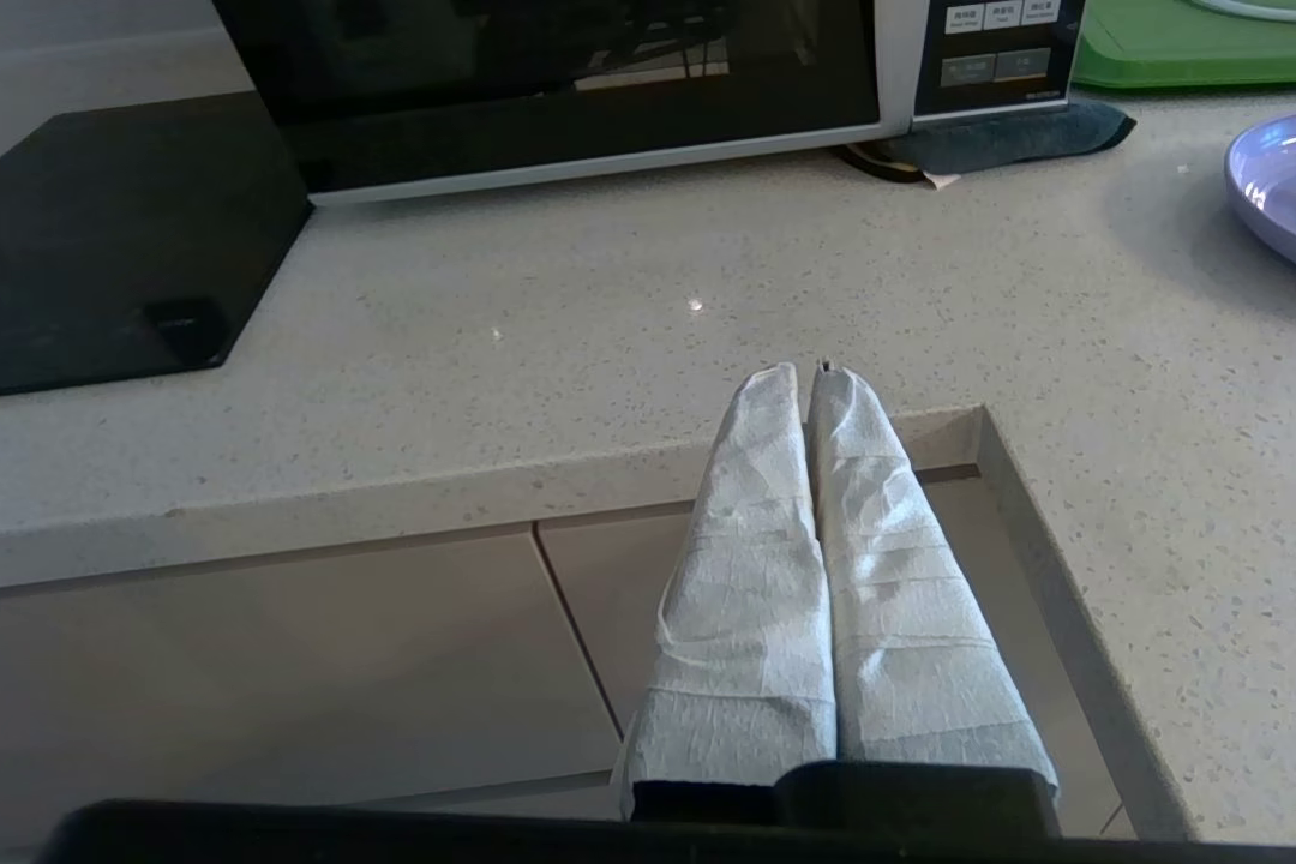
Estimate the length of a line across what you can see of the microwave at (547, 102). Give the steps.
Physical span ≈ 48.0 cm
Opposite edges: (264, 102), (1065, 102)
Apparent span = 1065 - 264 = 801 px
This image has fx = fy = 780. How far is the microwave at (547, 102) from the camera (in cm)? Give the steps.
Depth = focal length * physical span / apparent span = 780 * 48.0 / 801 = 46.7 cm
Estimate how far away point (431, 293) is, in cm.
44.9
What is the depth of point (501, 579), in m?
0.38
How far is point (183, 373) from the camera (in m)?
0.42
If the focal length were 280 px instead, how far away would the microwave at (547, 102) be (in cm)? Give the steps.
Depth = focal length * physical span / apparent span = 280 * 48.0 / 801 = 16.8 cm
